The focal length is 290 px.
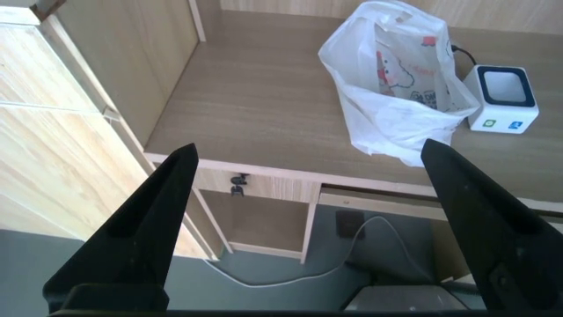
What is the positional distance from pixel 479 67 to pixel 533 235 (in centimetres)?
56.7

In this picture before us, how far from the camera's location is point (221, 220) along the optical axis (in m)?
0.877

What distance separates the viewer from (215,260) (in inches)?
42.13

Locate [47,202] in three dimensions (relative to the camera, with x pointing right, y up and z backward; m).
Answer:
(-0.583, -0.097, -0.733)

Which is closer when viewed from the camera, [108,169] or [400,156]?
[400,156]

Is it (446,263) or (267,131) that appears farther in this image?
(446,263)

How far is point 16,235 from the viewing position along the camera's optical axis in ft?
3.790

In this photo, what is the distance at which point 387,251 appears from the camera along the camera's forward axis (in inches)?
42.87

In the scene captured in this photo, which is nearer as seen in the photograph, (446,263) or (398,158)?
(398,158)

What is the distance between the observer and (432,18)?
1.813ft

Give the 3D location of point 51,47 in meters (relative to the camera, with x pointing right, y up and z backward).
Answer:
(-0.249, 0.126, -0.320)

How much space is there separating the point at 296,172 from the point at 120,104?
0.284 m

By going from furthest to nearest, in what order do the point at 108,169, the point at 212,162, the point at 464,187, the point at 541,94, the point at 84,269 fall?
the point at 541,94, the point at 108,169, the point at 212,162, the point at 464,187, the point at 84,269

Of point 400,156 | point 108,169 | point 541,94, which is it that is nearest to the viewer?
point 400,156

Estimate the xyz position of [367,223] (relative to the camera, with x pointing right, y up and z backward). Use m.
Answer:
(0.343, -0.234, -1.151)

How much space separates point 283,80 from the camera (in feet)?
1.976

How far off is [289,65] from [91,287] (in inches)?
24.24

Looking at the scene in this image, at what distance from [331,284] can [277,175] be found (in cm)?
69.5

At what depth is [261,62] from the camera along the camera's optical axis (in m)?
0.635

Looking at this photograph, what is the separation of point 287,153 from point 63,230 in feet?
2.889

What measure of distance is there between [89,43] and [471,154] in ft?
1.954

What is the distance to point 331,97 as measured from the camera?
576mm

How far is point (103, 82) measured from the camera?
386mm
